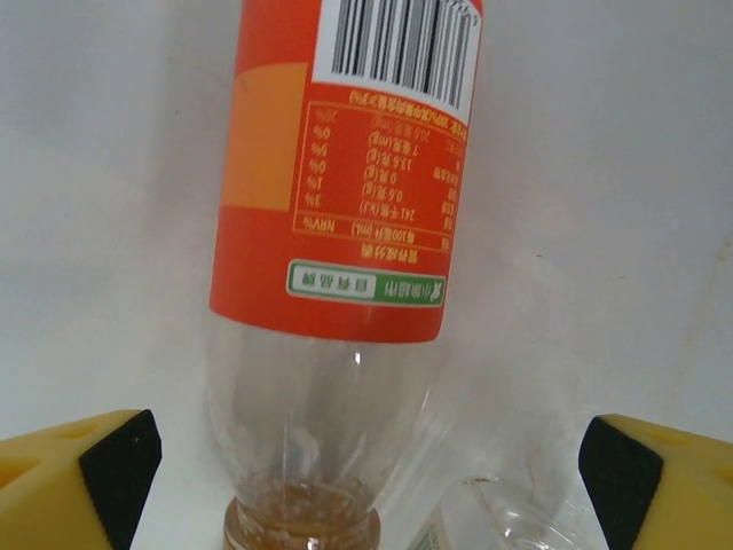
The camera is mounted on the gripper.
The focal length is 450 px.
Check whether the distance from the camera to the point at [578, 293] is below 7.4cm.
No.
Tell me if the point at [22, 136] is nearer to the camera than 8cm.
No.
Find the depth of the point at [720, 393]. Tell me briefly.
It's about 14.8cm away.
Tell me the distance from the viewpoint to the point at [665, 358]. Tell me briefly.
Roughly 14.7cm.
So how far away from us is the point at [619, 399] in this picture? Tell me briefly.
Estimated at 14.6cm.
